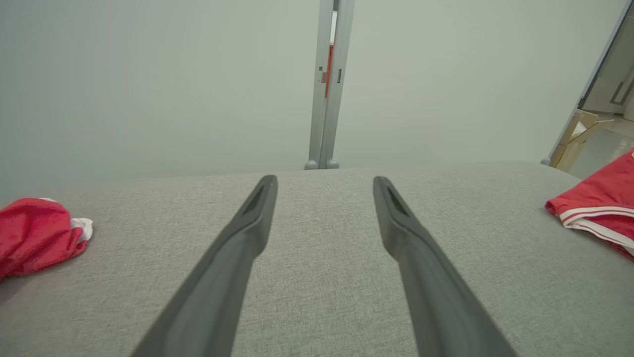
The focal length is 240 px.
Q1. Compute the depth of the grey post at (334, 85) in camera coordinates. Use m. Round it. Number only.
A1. 0.63

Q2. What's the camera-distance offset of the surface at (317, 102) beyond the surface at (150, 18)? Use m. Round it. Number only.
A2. 0.17

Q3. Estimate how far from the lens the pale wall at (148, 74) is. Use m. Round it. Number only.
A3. 0.52

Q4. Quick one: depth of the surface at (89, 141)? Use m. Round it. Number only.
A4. 0.55

